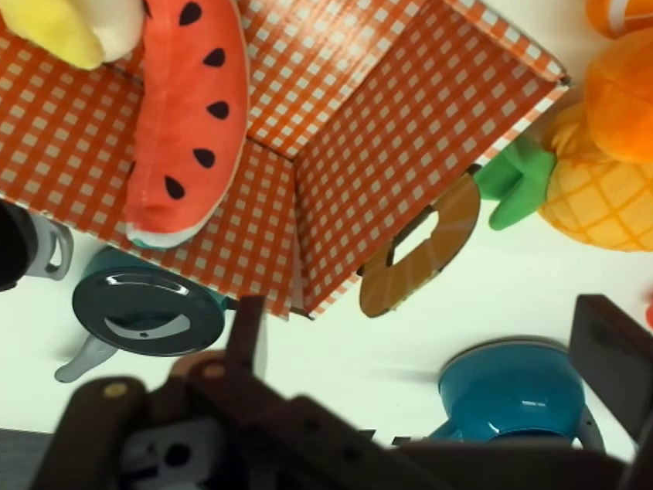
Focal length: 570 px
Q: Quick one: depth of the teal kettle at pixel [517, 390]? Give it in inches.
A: 19 inches
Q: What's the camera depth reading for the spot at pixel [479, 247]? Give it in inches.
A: 16 inches
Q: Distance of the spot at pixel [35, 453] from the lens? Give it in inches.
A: 41 inches
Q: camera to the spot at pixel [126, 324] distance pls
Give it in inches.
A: 17 inches
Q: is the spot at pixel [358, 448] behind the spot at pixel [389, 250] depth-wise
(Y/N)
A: N
